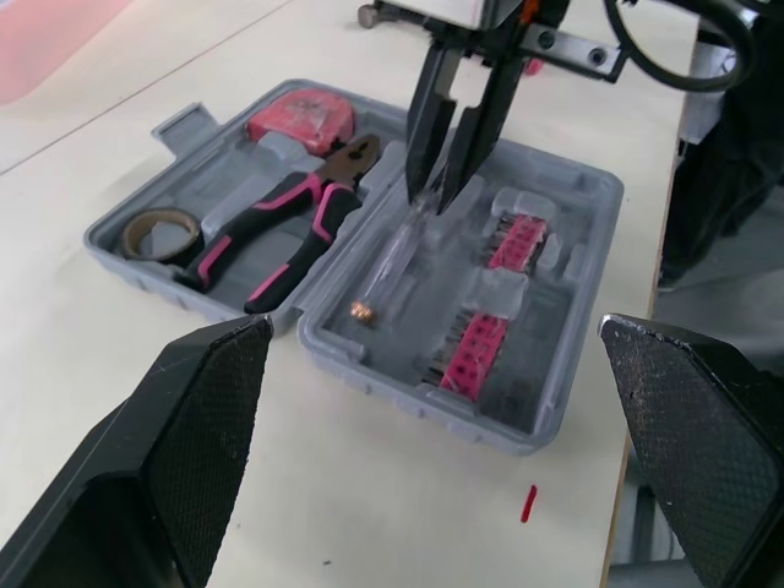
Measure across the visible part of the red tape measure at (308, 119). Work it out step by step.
Actual size ≈ 6.2 cm
Endpoints: (263, 108), (352, 130)
Size in pixels = √((352 − 263)² + (130 − 108)²) = 92 px
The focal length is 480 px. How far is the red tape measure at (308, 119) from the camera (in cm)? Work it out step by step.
Depth = focal length × actual size / size in pixels = 480 × 6.2 / 92 = 32.3 cm
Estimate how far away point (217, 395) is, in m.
0.07
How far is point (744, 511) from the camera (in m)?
0.06
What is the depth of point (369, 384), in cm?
19.9
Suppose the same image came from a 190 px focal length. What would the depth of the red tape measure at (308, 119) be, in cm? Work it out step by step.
Depth = focal length × actual size / size in pixels = 190 × 6.2 / 92 = 12.8 cm
